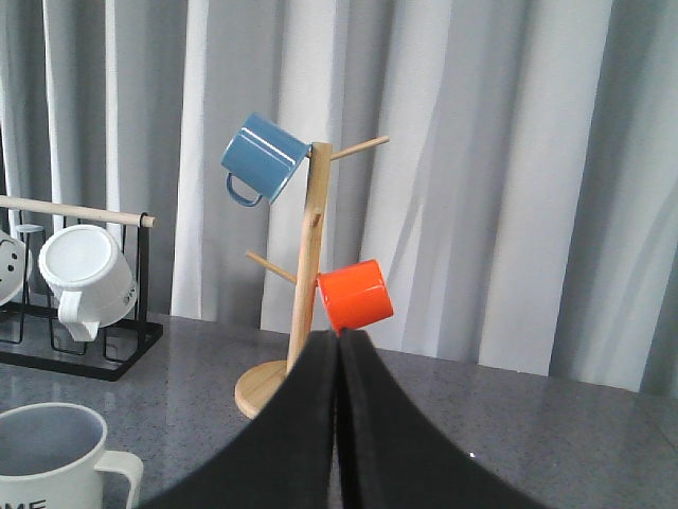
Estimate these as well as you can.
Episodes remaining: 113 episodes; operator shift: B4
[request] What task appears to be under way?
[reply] Arranging mugs on a rack.
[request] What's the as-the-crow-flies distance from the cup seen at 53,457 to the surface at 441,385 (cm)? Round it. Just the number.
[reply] 44
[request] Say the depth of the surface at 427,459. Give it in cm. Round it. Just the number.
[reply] 7
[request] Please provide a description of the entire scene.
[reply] A wooden mug tree holding a blue mug and a red-orange mug stands on a dark gray surface in front of light-colored curtains. A black rack with white drinkware is at the left, and a white mug with a dark interior stands in the foreground at the lower left. Dark gripper fingers extend into the view from the bottom.
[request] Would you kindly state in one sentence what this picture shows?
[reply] The picture shows a dark gripper reaching over a gray surface toward a wooden stand with colored mugs, with white drinkware to the left and pale curtains behind.
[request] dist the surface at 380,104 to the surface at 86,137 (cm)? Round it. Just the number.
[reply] 42
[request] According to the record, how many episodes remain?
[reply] There are 113 episodes remaining.
